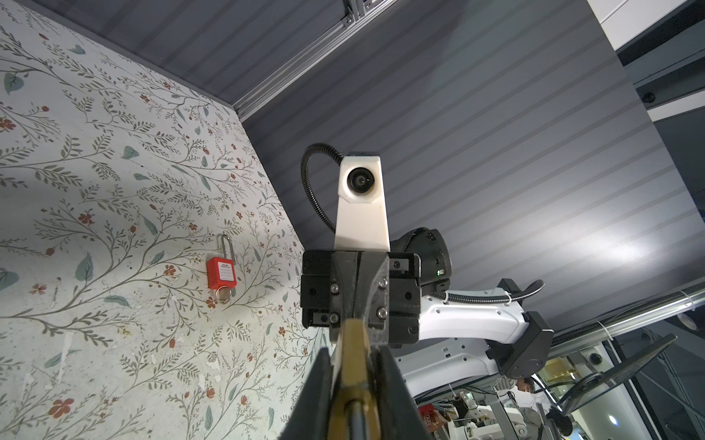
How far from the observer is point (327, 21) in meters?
0.680

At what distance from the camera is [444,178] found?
71.1 centimetres

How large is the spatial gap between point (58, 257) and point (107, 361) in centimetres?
11.2

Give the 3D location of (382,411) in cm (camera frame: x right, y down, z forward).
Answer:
(0.7, 4.4, 6.1)

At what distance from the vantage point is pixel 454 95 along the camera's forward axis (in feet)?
2.253

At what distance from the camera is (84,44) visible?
15.48 inches

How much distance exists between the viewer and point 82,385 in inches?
8.97

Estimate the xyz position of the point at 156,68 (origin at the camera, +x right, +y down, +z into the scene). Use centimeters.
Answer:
(-41.3, -30.0, 52.1)

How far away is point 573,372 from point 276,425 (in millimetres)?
763

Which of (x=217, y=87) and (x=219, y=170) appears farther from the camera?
(x=217, y=87)

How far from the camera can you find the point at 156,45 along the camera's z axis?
1.695 ft

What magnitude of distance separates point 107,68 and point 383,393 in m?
0.608

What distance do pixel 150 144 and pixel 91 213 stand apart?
16.7 centimetres

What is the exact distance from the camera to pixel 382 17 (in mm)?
707

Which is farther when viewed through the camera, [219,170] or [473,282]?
[473,282]

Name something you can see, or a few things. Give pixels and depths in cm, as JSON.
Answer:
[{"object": "padlock", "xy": [355, 358], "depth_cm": 8.6}]

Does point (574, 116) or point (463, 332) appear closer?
point (463, 332)

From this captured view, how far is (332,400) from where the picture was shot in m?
0.069
